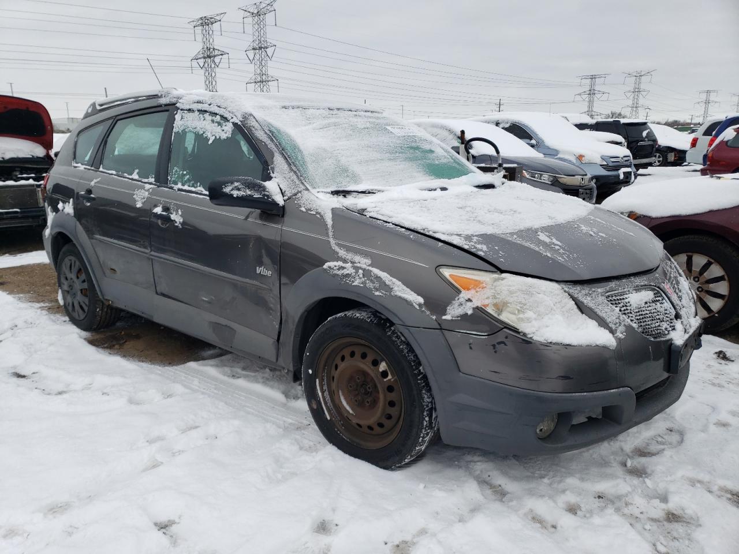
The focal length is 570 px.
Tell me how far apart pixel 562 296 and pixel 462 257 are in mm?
412

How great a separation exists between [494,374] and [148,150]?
107 inches

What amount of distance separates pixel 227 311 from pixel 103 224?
1.41m

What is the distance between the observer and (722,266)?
13.4 ft

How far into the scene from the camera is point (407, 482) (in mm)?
2439

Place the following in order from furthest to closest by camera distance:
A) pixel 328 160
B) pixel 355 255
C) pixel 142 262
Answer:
pixel 142 262, pixel 328 160, pixel 355 255

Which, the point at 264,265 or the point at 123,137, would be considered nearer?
the point at 264,265

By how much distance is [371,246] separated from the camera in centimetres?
247

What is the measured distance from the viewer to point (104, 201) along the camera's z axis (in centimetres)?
384

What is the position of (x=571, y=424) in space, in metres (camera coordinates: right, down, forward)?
(0.80, 0.59, 2.26)

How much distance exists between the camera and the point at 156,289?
3.54m

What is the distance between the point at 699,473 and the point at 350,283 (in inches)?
68.8

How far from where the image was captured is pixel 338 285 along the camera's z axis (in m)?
2.53

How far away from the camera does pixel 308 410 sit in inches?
120

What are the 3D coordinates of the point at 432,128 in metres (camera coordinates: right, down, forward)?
(1.05, -2.46, 9.45)

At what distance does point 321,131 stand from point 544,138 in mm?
8293

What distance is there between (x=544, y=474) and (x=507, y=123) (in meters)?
9.42

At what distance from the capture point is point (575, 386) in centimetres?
213

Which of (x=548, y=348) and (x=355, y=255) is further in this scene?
(x=355, y=255)

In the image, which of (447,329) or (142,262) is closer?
(447,329)

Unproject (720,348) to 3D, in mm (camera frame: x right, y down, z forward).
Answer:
(2452, 499, 3984)

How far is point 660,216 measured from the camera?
4.36 metres

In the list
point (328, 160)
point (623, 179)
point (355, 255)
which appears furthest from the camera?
point (623, 179)
